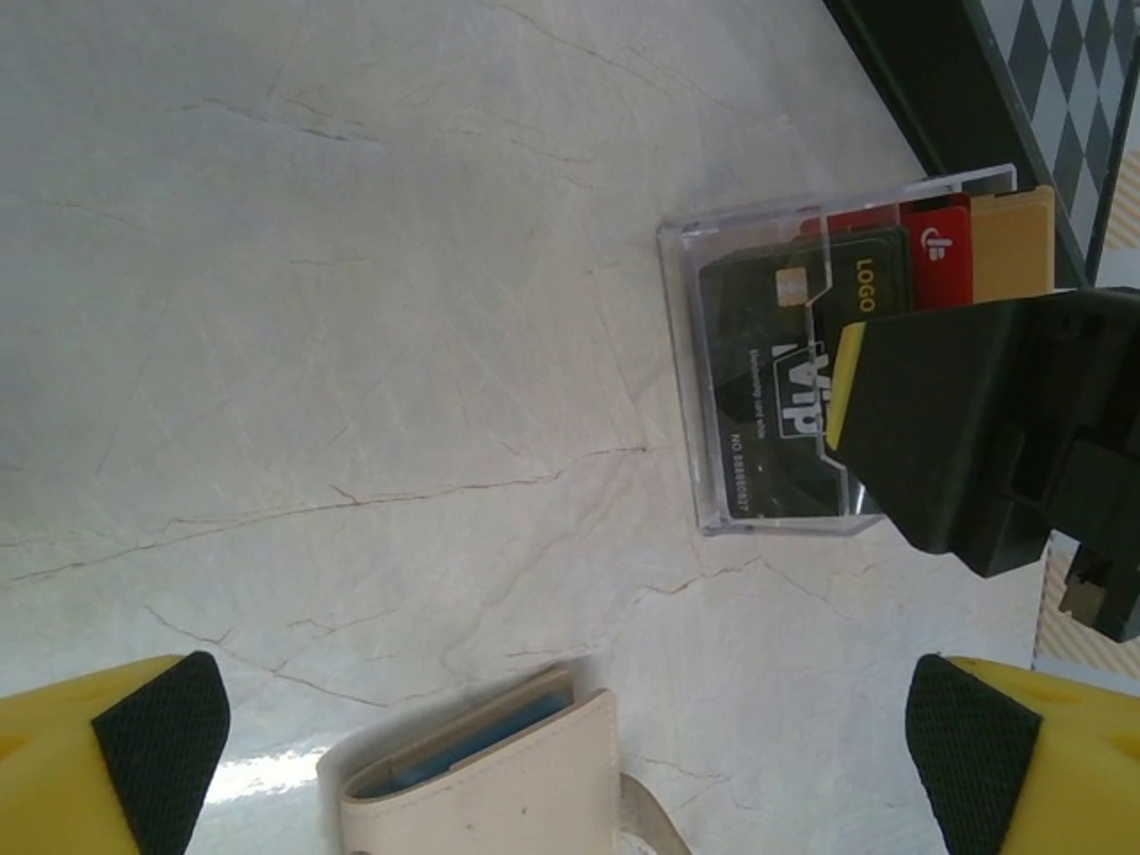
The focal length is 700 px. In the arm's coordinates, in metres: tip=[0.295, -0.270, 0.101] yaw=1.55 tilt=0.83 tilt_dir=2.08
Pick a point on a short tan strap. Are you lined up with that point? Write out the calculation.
Short tan strap: at (647, 820)
Spot straight below the gripper: (303, 572)
Gap right in the picture ≈ 0.096 m
Gap up in the picture ≈ -0.092 m
Picture right, in the arm's axes = (cos(yaw), sin(yaw)) = (cos(1.55), sin(1.55)) = (0.021, 1.000)
Picture up, in the arm's axes = (-sin(yaw), cos(yaw)) = (-1.000, 0.021)
Move = gap right × picture right + gap up × picture up = 0.096 × (0.021, 1.000) + (-0.092) × (-1.000, 0.021) = (0.094, 0.094) m
Target = tip + move = (0.295, -0.270) + (0.094, 0.094) = (0.389, -0.176) m
Length of the move = √(0.094² + 0.094²) = 0.133 m
Lined up (within 0.02 m)? 0.133 ≥ 0.02, so no
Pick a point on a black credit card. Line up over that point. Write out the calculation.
Black credit card: at (770, 373)
Spot straight below the gripper: (303, 572)
Gap right in the picture ≈ 0.136 m
Gap up in the picture ≈ 0.044 m
Picture right, in the arm's axes = (cos(yaw), sin(yaw)) = (cos(1.55), sin(1.55)) = (0.021, 1.000)
Picture up, in the arm's axes = (-sin(yaw), cos(yaw)) = (-1.000, 0.021)
Move = gap right × picture right + gap up × picture up = 0.136 × (0.021, 1.000) + 0.044 × (-1.000, 0.021) = (-0.041, 0.137) m
Target = tip + move = (0.295, -0.270) + (-0.041, 0.137) = (0.254, -0.133) m
Length of the move = √((-0.041)² + 0.137²) = 0.143 m
Lined up to begin with (within 0.02 m)? 0.143 ≥ 0.02, so no
